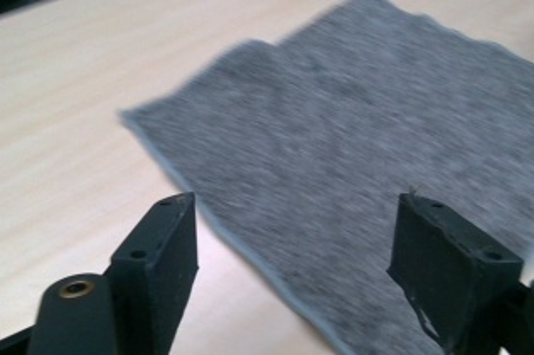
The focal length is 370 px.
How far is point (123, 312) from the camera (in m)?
0.071
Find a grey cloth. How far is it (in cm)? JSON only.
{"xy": [379, 152], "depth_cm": 25.6}
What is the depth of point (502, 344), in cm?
7.0
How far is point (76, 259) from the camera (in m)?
0.217
